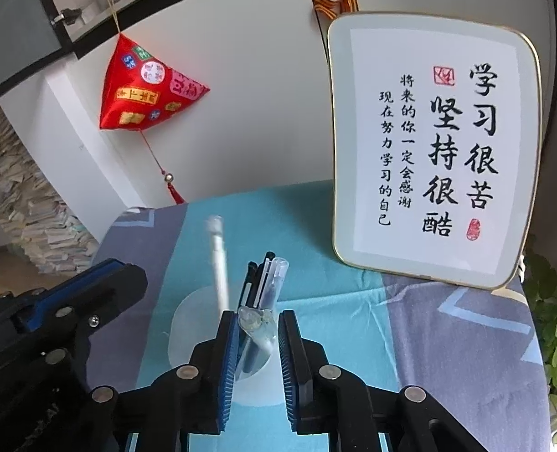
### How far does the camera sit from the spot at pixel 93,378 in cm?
About 23.5 cm.

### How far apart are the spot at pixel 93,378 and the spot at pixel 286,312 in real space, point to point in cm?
About 28.2 cm.

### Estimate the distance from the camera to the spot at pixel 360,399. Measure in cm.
About 6.3 cm.

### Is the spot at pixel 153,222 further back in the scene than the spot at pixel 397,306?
Yes.

